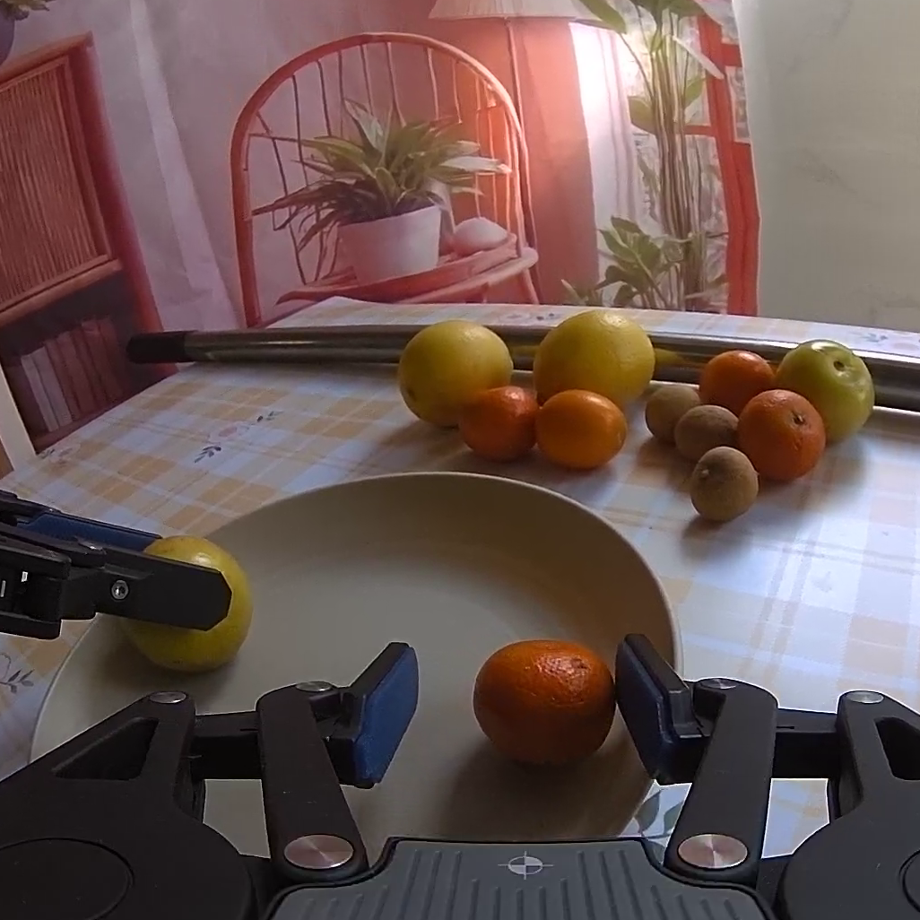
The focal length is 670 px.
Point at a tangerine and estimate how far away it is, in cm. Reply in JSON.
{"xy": [545, 707], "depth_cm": 12.9}
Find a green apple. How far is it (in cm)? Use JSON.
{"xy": [828, 375], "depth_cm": 26.5}
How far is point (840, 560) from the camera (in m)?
0.219
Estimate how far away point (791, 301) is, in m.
1.289
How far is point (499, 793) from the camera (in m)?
0.157
